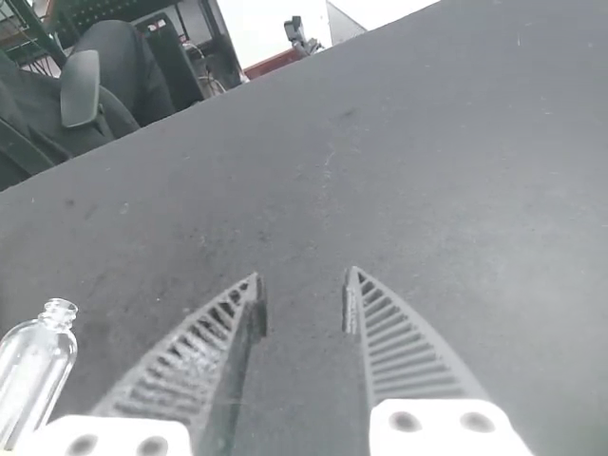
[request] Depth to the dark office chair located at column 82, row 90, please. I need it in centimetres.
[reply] 68.1 cm.
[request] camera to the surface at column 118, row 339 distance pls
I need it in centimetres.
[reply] 26.3 cm.
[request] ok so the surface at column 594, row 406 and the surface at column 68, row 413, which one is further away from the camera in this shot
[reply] The surface at column 68, row 413.
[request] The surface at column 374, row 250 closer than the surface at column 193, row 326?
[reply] No.
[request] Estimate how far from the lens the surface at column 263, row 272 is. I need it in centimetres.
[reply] 26.8 cm.
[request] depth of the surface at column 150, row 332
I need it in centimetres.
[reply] 26.1 cm.
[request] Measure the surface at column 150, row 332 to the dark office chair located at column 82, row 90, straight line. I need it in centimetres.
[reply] 56.0 cm.
